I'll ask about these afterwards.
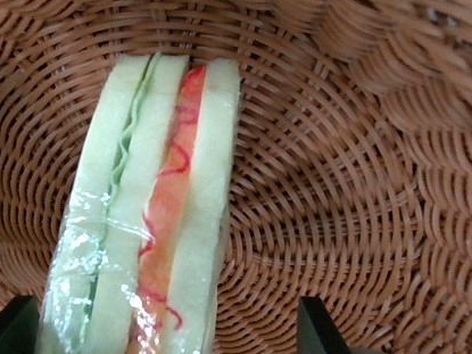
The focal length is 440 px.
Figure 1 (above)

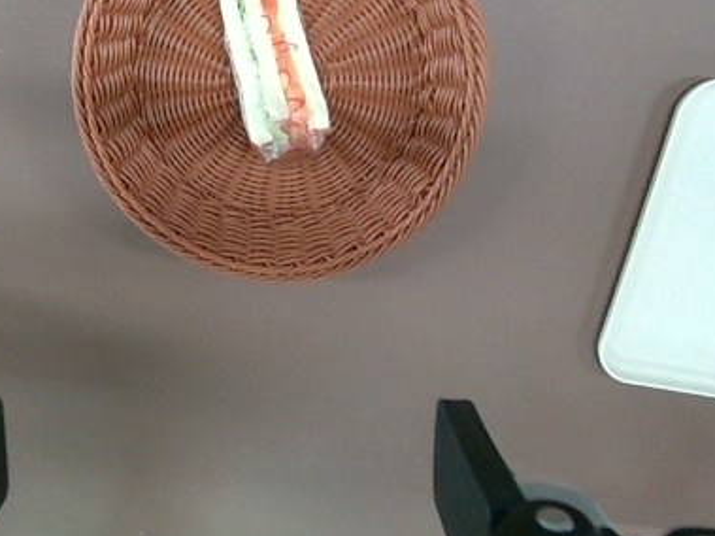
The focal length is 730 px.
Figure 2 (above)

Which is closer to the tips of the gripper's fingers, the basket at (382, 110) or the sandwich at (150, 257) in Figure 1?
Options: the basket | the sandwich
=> the sandwich
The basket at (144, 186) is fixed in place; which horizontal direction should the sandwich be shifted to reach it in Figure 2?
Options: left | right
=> left
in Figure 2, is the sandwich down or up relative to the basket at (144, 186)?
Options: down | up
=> up
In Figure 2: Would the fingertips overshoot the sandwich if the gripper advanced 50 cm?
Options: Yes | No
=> Yes
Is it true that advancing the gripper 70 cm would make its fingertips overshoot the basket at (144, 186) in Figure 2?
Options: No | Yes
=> Yes
